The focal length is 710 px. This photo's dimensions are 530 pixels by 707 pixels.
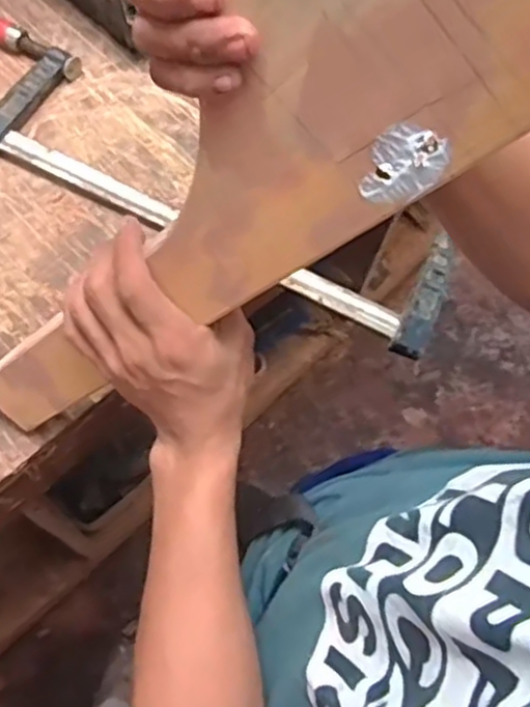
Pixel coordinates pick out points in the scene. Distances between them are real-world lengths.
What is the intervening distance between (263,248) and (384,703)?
0.214 m

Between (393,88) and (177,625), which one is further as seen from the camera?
(177,625)

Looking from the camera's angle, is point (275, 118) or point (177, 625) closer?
point (275, 118)

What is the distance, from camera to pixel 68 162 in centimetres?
67.1

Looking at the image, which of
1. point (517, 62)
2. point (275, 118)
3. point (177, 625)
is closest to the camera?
point (517, 62)

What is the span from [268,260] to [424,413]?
47.18 inches

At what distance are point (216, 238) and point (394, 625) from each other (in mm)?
204

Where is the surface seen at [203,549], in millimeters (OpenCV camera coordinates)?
(-37, 113, 427)

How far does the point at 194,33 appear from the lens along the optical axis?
28.4cm

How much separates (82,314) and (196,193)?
0.116 m

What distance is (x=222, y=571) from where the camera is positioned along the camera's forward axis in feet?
1.409

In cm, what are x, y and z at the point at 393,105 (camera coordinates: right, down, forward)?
(5.3, -10.5, 29.2)

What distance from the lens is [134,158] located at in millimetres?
701

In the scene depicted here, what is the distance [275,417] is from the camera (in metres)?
1.410

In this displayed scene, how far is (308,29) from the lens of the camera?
281 mm

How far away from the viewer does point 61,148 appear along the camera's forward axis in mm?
688

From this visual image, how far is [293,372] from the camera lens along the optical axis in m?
1.258

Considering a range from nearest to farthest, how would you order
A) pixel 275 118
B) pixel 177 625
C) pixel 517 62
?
pixel 517 62 < pixel 275 118 < pixel 177 625

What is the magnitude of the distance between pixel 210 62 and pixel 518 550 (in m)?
0.234

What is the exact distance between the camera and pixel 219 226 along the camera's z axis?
36.3 cm

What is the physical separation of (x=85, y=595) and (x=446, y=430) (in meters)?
0.770

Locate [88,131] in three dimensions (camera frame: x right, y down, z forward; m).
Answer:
(-0.183, -0.232, 0.703)
